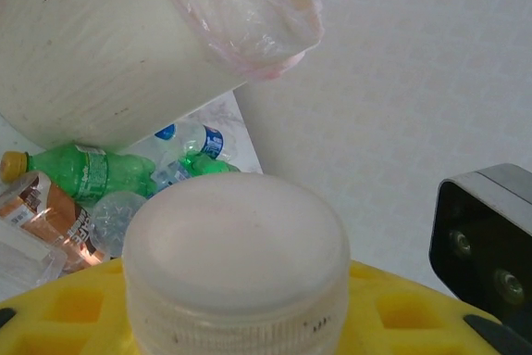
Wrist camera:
Q: What's the 3D distance the green bottle at [89, 173] to the yellow cap at [15, 161], in mm? Answer in JSON.
A: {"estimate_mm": 68}
Q: What depth does the camera see the yellow cap at, in mm? Answer in JSON.
A: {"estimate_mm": 343}
Q: will need to grip the yellow cap, how wide is it
Use mm. Answer in JSON.
A: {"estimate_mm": 23}
Q: What is the distance between the camera and the green bottle at [89, 173], in mm? Answer in JSON.
A: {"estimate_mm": 374}
